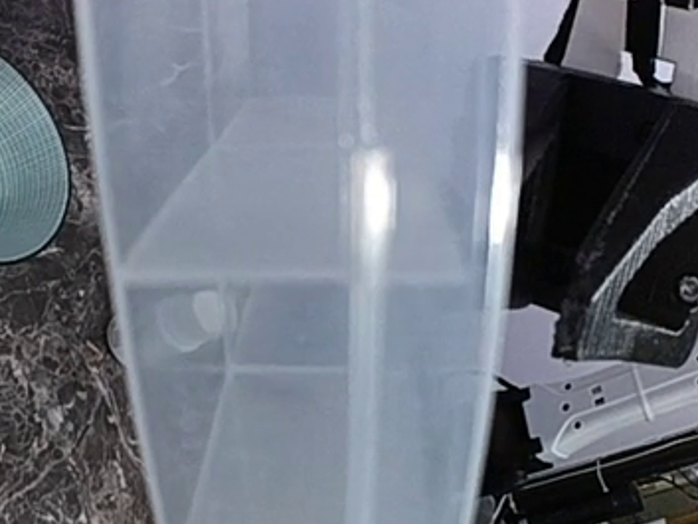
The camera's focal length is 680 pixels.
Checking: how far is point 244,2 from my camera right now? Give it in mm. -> Point 244,2 sits about 41 mm away.
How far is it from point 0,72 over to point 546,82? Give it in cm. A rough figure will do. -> Roughly 25 cm.
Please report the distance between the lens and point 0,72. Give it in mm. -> 281 mm, roughly.
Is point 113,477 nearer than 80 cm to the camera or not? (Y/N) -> Y
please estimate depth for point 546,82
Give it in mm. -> That's 163 mm.
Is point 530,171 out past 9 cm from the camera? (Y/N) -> Y
